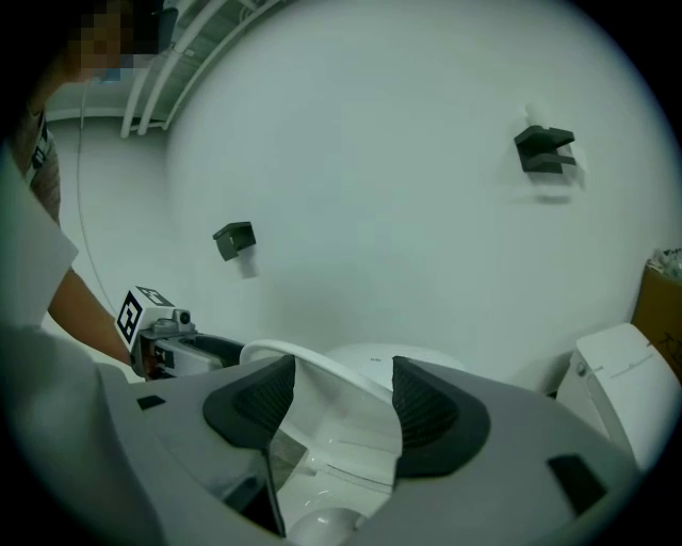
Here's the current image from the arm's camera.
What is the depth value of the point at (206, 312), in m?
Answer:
1.118
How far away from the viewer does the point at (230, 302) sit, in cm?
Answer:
88.0
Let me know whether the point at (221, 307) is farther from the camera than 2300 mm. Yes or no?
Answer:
No
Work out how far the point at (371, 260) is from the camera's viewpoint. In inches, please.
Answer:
19.1
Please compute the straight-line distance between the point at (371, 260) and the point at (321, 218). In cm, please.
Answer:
21.2
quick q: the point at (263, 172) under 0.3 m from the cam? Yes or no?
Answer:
No
